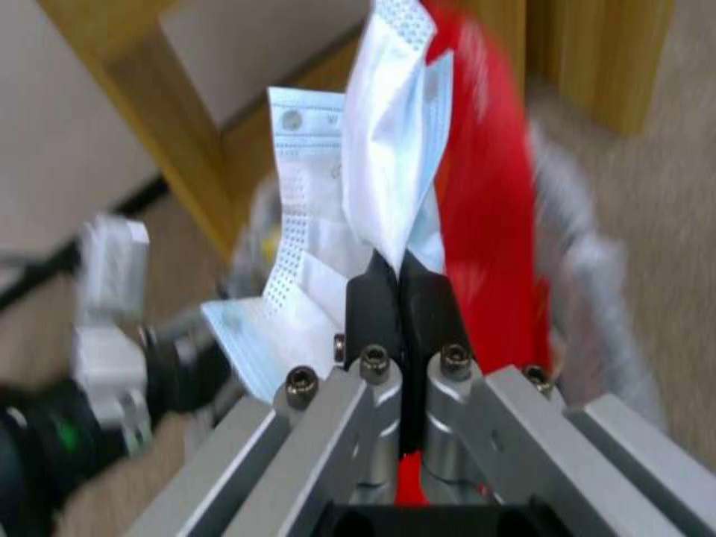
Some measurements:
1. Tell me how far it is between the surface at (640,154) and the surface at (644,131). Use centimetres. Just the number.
4.1
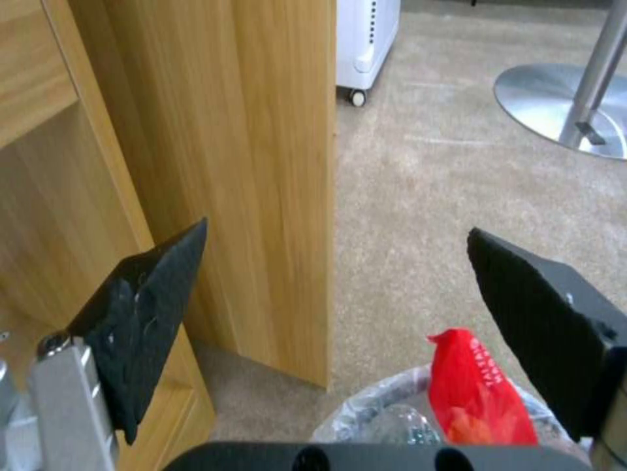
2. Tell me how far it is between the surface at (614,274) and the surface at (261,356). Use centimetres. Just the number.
75.4
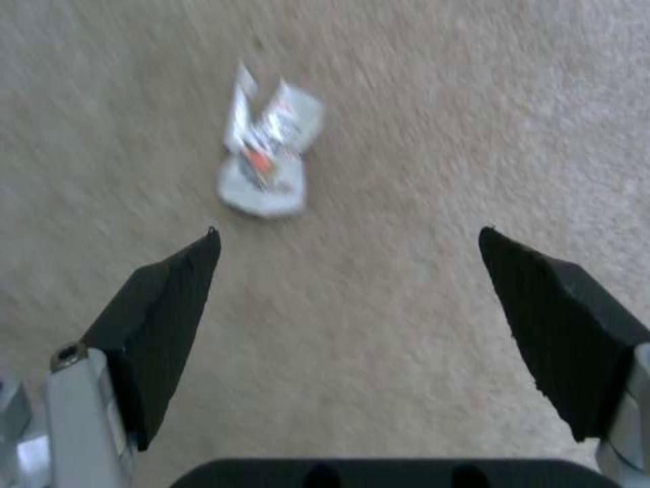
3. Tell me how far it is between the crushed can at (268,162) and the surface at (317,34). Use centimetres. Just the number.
10.1
